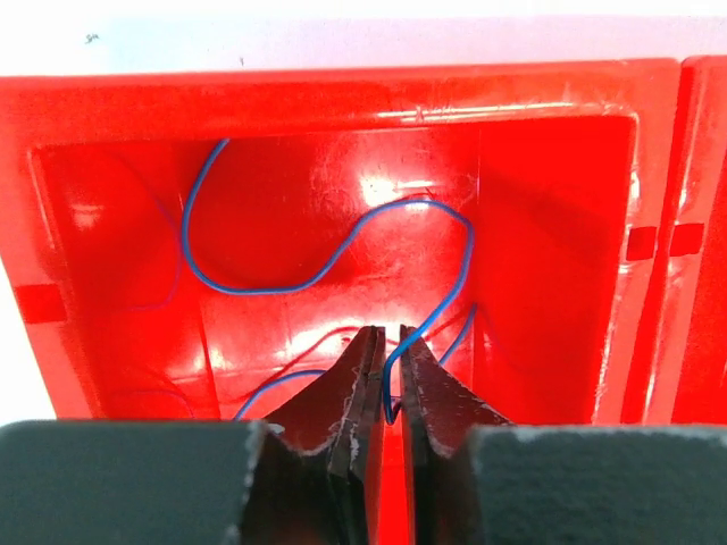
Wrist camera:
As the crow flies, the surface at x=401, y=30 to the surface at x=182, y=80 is 94 millimetres.
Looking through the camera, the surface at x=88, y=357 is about 90 millimetres away.
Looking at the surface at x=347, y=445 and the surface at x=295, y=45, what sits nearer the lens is the surface at x=347, y=445.
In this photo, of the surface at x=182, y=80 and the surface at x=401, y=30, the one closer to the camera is the surface at x=182, y=80.
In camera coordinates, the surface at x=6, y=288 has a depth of 161 millimetres.
